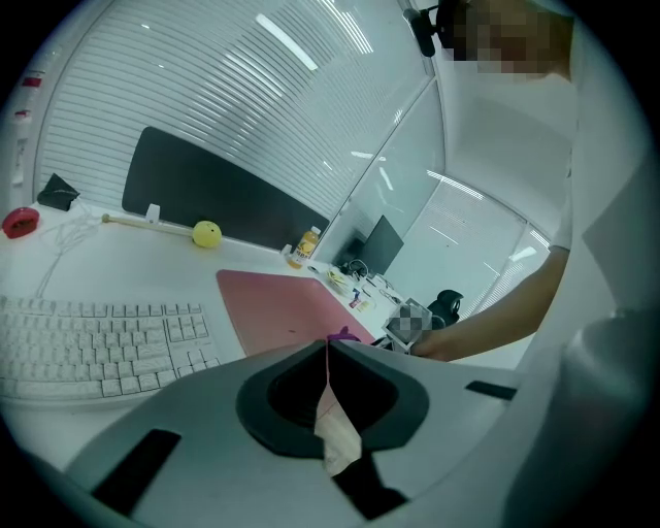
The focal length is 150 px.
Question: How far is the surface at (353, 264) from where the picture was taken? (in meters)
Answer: Estimated at 1.002m.

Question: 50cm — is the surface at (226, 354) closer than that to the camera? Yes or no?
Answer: yes

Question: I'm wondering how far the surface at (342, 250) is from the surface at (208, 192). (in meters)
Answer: roughly 0.854m

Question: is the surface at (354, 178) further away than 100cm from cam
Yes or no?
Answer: no

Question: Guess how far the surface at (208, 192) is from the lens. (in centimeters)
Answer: It's roughly 37.4cm from the lens.

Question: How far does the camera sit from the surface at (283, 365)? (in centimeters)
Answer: Close to 7.0cm.

